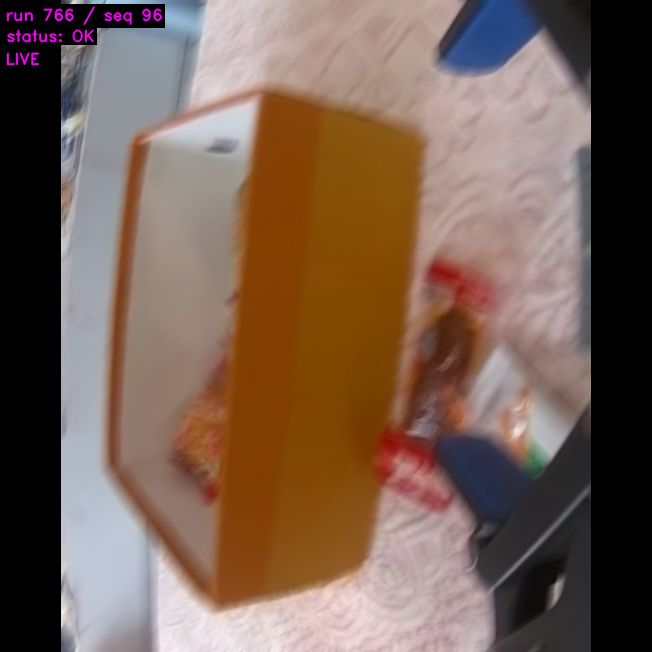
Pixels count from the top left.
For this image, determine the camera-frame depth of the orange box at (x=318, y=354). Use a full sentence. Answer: The distance from the camera to the orange box at (x=318, y=354) is 0.299 m.
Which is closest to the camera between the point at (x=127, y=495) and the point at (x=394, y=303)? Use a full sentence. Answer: Depth-wise, of the point at (x=127, y=495) and the point at (x=394, y=303), the nearer is the point at (x=394, y=303).
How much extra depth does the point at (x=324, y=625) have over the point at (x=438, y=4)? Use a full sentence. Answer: From the viewpoint, the point at (x=324, y=625) is farther than the point at (x=438, y=4) by approximately 0.090 m.
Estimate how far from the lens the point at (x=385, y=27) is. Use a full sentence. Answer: Looking through the camera, the point at (x=385, y=27) is about 0.349 m away.
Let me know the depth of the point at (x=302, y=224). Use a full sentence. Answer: The image puts the point at (x=302, y=224) at a depth of 0.280 m.
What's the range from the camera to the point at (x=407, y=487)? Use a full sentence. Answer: The z-distance from the camera to the point at (x=407, y=487) is 0.313 m.
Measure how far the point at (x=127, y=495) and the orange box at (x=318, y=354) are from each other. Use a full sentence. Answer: The orange box at (x=318, y=354) lies at a distance from the point at (x=127, y=495) of about 0.229 m.
